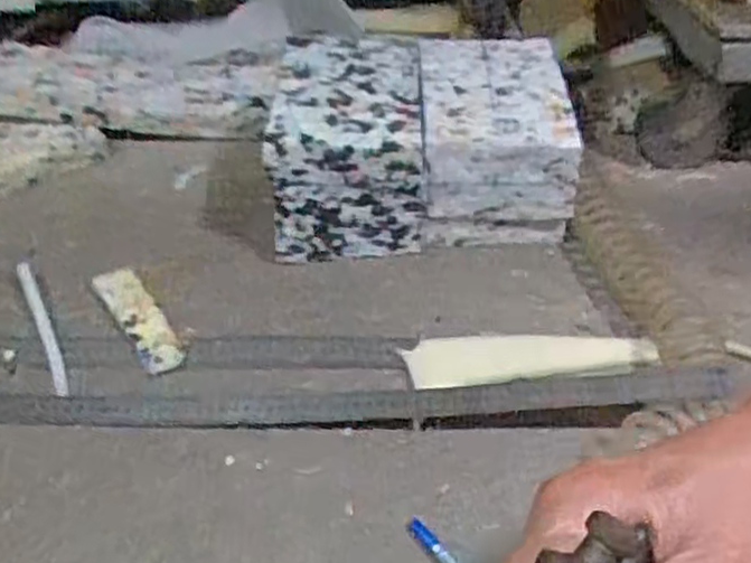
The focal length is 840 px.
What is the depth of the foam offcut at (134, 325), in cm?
76.5
